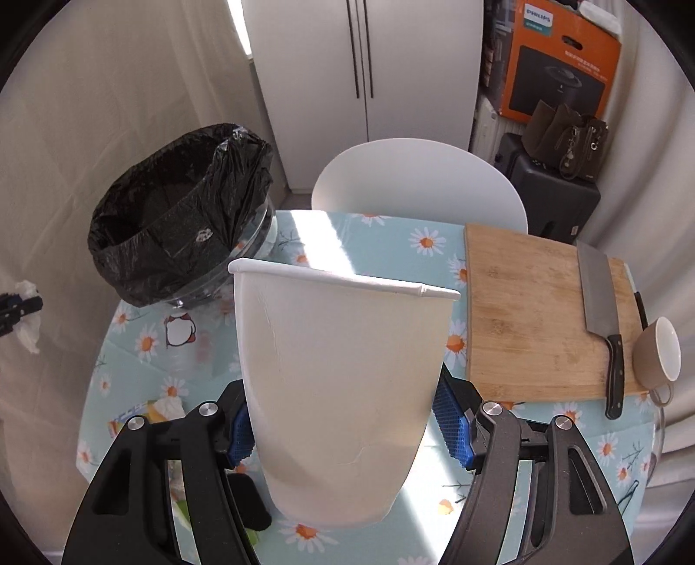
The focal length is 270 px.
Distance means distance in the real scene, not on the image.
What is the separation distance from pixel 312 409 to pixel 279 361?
1.9 centimetres

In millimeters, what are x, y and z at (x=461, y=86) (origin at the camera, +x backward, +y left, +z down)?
(-809, -486, -856)

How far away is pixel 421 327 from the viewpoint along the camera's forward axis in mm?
85

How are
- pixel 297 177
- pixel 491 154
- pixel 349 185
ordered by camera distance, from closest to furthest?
1. pixel 349 185
2. pixel 491 154
3. pixel 297 177

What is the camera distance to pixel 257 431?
0.079 metres

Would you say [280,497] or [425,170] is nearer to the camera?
[280,497]

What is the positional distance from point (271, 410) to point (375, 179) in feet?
1.449

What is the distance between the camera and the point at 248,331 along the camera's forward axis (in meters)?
0.076

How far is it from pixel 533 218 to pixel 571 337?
68.5cm

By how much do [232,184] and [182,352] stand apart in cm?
25.0

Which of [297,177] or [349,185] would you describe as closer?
[349,185]

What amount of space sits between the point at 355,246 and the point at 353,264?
3.1 centimetres

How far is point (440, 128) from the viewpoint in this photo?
40.29 inches

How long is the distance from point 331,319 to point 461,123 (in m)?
1.287

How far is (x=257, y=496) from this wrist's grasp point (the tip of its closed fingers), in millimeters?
197

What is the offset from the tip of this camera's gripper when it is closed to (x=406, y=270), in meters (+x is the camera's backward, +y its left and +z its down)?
(-0.221, -0.079, -0.062)

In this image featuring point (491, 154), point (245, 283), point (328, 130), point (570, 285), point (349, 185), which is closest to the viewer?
point (245, 283)

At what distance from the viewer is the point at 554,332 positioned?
0.260 meters

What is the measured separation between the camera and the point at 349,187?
1.490 ft

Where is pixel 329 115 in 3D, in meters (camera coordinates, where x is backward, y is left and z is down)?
(-1.083, 0.081, -0.828)

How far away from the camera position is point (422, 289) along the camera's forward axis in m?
0.081

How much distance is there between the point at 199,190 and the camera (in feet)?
0.619

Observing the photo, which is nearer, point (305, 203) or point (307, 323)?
point (307, 323)

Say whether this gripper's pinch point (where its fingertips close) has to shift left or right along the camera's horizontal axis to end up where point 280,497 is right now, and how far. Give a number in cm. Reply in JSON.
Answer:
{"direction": "left", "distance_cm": 2.9}

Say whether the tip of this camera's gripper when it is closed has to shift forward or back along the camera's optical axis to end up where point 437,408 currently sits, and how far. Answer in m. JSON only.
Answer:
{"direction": "back", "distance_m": 0.030}

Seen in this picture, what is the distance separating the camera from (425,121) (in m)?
1.009

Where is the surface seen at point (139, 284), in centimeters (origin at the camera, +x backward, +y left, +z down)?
(-19.9, 19.8, -0.5)
